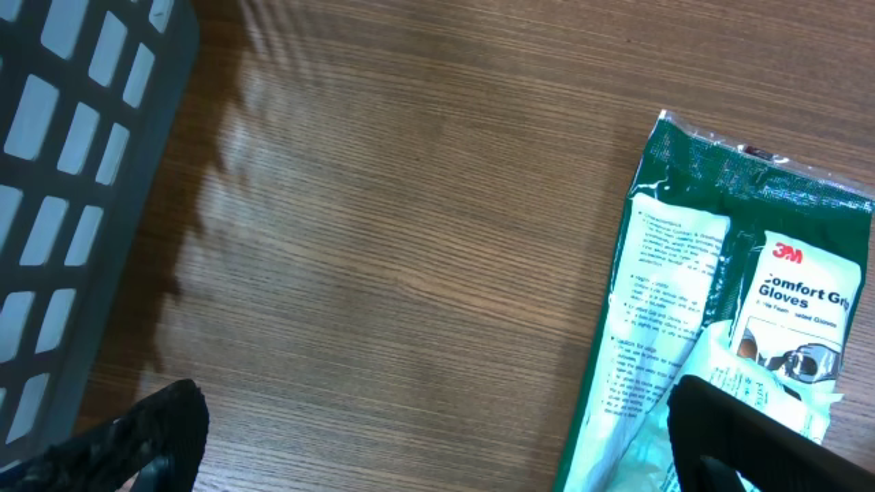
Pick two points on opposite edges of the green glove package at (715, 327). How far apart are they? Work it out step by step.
Physical size ≈ 12.8 cm
Edges: (605, 300), (841, 359)
Apparent size = √((841 - 605)² + (359 - 300)²) = 243 px
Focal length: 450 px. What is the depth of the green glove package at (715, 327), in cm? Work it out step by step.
Depth = focal length · physical size / apparent size = 450 · 12.8 / 243 = 23.7 cm
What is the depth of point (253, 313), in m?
0.238
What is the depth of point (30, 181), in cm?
14.9
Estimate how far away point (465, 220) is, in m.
0.245
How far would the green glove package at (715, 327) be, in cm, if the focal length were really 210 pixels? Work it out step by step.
Depth = focal length · physical size / apparent size = 210 · 12.8 / 243 = 11.1 cm
